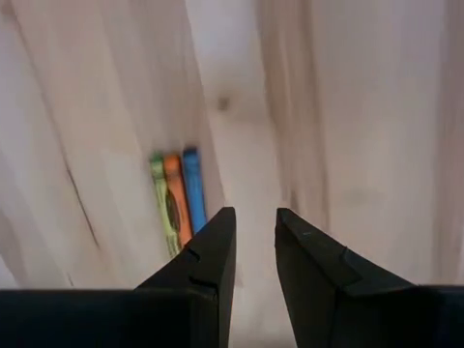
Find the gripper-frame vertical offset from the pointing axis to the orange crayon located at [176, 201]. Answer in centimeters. 2.4 cm down
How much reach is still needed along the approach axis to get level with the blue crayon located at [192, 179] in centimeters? Around 6.7 cm
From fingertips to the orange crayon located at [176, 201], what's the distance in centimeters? Around 8.4 cm
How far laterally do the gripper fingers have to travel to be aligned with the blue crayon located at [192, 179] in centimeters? 3.1 cm to the left
